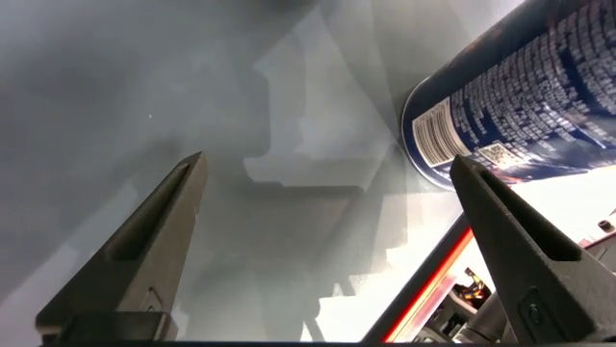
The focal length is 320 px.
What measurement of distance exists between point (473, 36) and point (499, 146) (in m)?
0.117

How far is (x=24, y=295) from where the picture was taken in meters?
0.154

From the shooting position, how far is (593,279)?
0.238ft

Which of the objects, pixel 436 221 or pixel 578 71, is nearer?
pixel 578 71

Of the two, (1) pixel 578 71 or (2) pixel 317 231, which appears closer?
(1) pixel 578 71

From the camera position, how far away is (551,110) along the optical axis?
86 millimetres

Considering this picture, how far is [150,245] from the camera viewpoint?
0.081 m

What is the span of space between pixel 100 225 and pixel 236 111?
0.300 ft

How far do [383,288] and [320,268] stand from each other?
0.114 feet

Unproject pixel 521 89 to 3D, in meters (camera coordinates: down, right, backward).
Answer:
(-0.027, 0.063, -0.092)

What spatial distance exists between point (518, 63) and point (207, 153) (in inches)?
5.56

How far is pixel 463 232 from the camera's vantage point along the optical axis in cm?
17.0

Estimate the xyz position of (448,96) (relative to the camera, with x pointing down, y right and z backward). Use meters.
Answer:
(-0.034, 0.058, -0.129)

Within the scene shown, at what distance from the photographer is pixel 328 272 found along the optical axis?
164mm

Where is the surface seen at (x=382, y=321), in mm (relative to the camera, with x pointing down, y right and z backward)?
(73, 39, -162)

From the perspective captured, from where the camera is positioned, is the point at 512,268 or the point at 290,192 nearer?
the point at 512,268

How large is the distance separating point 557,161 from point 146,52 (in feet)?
0.645

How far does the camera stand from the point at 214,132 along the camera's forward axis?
0.172 m

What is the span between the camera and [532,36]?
87 mm

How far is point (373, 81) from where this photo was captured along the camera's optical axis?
0.182m

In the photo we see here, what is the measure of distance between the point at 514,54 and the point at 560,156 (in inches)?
1.34
